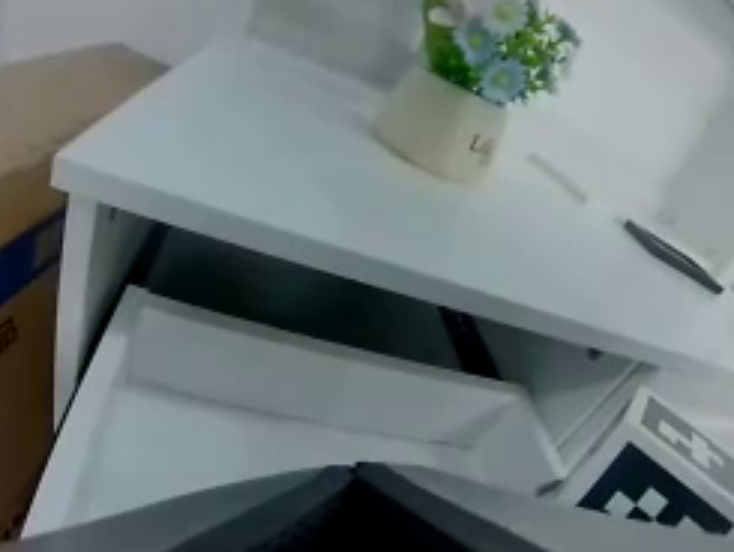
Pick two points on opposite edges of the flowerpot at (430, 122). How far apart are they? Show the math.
Actual span ~ 11.3 cm
Edges: (384, 98), (493, 155)
Span in pixels = sqrt((493 - 384)**2 + (155 - 98)**2) = 123 px
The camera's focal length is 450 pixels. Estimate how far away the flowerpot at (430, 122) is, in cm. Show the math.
Depth = focal length * actual span / span in pixels = 450 * 11.3 / 123 = 41.3 cm
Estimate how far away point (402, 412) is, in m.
0.357
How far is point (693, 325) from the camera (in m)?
0.376
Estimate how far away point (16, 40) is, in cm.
64.1
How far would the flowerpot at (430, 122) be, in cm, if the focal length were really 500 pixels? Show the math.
Depth = focal length * actual span / span in pixels = 500 * 11.3 / 123 = 45.9 cm
